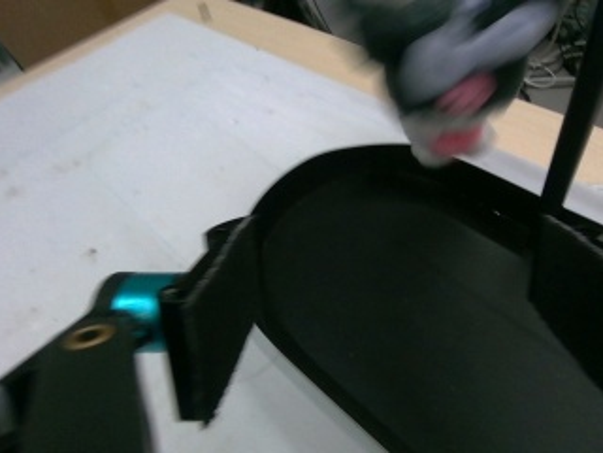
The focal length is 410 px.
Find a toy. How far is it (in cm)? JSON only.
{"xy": [455, 57], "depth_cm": 15.7}
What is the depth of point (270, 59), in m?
0.426
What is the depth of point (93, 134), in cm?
38.7
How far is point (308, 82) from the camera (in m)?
0.390
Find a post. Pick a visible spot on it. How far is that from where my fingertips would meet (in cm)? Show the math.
Where the fingertips would meet: at (386, 249), depth ≈ 11.2 cm
Post: at (581, 104), depth ≈ 15.5 cm
Ahead = object depth - fingertip depth = 15.5 - 11.2 = 4.3 cm
Right of the fingertips ≈ 7.7 cm
Down from the fingertips ≈ -5.2 cm
Distance = √(ahead² + right² + down²) = √(4.3² + 7.7² + (-5.2)²) = 10.2 cm
